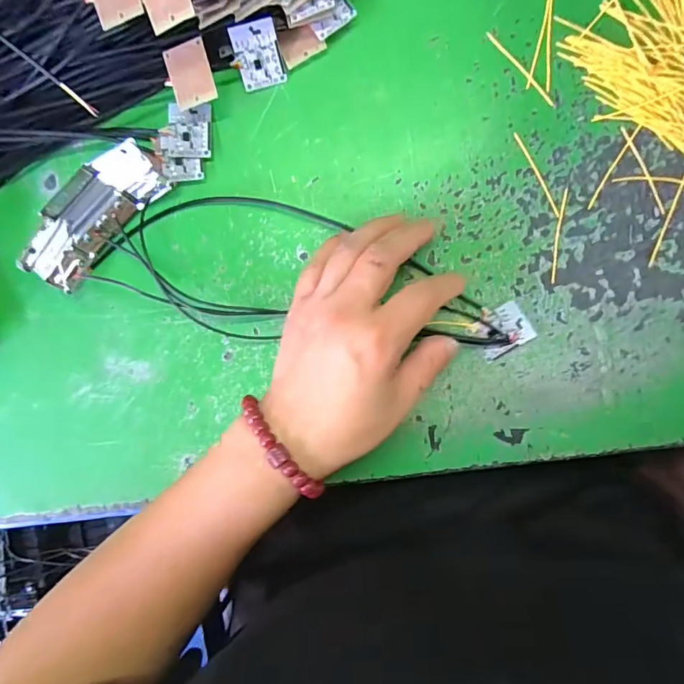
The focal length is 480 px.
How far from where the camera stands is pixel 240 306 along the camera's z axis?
294 mm

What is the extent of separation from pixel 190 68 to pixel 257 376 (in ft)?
0.592

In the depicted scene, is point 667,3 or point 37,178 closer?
point 667,3

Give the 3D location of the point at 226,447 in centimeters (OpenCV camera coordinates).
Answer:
(-6.0, 5.5, 25.2)

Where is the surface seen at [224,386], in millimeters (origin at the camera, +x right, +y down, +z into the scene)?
(-74, 28, 303)

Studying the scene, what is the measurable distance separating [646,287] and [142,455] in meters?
0.320

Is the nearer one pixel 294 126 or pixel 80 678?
pixel 80 678

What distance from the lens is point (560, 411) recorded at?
282 mm

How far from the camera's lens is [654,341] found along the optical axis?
0.900ft

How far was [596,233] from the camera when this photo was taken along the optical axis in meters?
0.273

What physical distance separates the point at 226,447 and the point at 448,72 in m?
0.242

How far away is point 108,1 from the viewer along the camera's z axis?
0.811 ft

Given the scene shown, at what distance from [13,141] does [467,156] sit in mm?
263

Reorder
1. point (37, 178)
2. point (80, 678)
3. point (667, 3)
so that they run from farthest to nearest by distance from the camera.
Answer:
point (37, 178) > point (667, 3) > point (80, 678)

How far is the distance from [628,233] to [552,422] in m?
0.116

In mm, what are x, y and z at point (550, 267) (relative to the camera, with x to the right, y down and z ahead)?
(120, -43, 277)

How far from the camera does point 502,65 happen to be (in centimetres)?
27.1

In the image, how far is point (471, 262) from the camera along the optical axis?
280 millimetres

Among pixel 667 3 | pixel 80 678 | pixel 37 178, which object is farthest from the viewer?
pixel 37 178

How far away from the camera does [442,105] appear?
27.5 centimetres

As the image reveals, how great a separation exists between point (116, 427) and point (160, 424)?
0.096 ft

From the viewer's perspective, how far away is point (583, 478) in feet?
1.067

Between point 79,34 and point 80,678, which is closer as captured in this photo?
point 80,678
